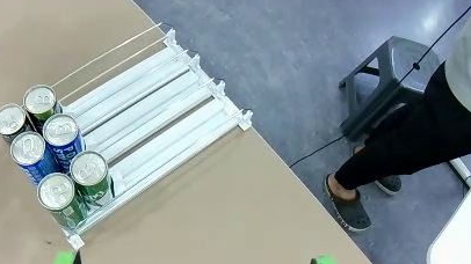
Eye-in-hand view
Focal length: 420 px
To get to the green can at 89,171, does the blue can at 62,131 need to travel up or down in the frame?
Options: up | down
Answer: down
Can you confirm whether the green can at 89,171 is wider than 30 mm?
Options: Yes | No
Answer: Yes
